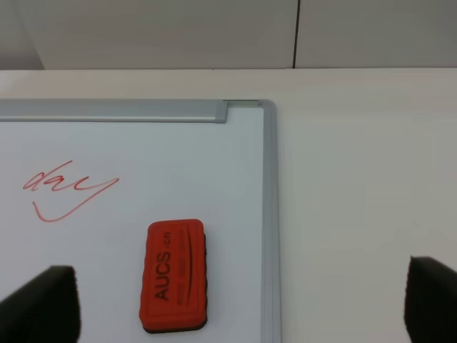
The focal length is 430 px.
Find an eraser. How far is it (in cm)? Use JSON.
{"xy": [176, 275], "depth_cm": 36.9}
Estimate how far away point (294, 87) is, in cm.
59.6
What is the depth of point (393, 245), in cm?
41.8
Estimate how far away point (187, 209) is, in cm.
45.2
